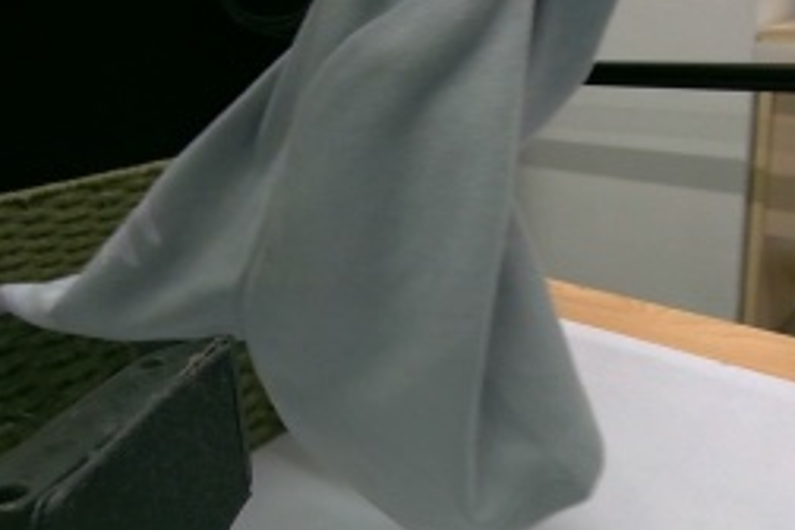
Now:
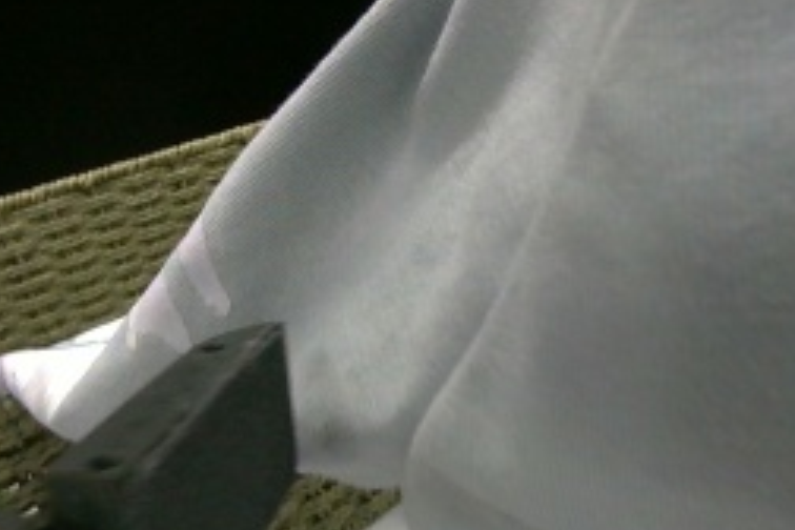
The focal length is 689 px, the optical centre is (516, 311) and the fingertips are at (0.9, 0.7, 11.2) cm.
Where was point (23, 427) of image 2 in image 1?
[0, 341]
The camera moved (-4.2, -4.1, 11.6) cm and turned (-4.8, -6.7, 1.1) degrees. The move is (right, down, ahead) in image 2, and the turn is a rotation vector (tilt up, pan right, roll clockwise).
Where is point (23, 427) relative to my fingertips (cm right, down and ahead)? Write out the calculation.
Same point in image 1: (0, 341)
Lens distortion: small
Corrected for the turn = (0, 341) rotated by (4.8, 6.7, -1.1) degrees = (116, 292)
Shift in y = 292 − 427 = -135 px
Pixels from centre = 292 − 311 = -19 px
Depth = (focal length × move down − pixels from centre × move ahead) / shift = (689 × (-4.1) − (-19) × 11.6) / (-135) = (-2824.9 − (-220.4)) / (-135) = -2604.5 / (-135) = 19.3 cm
Right of the camera ≈ -14.0 cm
Down from the camera ≈ 3.3 cm
Offset = (right, down, depth) − fingertips = (-14.0, 3.3, 19.3) − (0.9, 0.7, 11.2) = (-14.9, 2.6, 8.1) cm
Between the fingers? no
